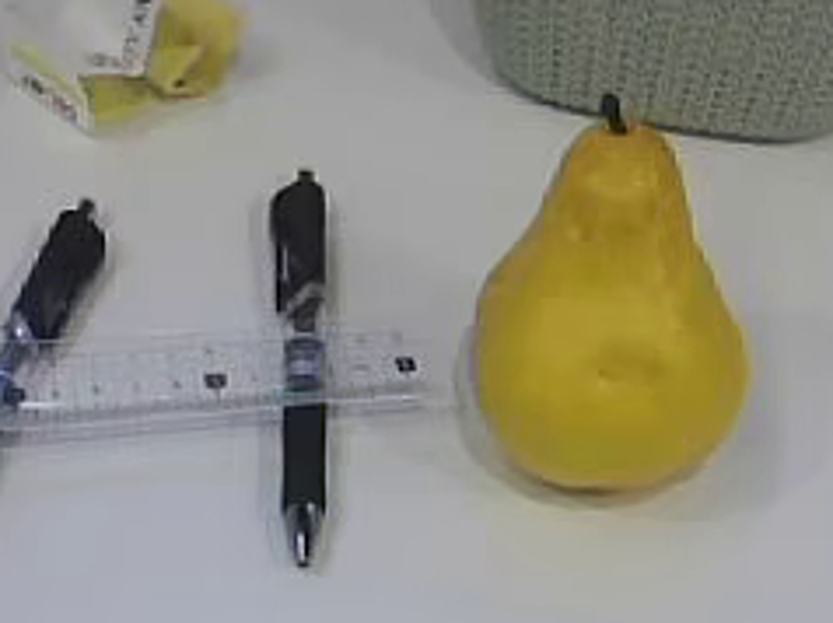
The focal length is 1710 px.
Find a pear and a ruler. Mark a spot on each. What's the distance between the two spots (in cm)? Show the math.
Pear: pixel (607, 344), depth ≈ 40.3 cm
Ruler: pixel (117, 386), depth ≈ 43.8 cm
Difference in the image plane ≈ 12.3 cm
Depth difference = 43.8 - 40.3 = 3.5 cm
Distance = sqrt(difference in the image plane^2 + depth difference^2) = sqrt(12.3^2 + 3.5^2) = 12.8 cm
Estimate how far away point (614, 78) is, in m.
0.53
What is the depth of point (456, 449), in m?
0.45
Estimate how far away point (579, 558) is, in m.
0.43
